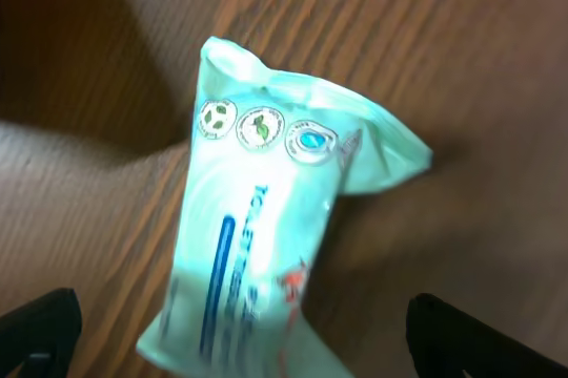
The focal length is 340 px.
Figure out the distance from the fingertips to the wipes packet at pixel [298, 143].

5.0 centimetres

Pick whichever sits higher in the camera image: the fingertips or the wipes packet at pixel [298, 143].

the wipes packet at pixel [298, 143]

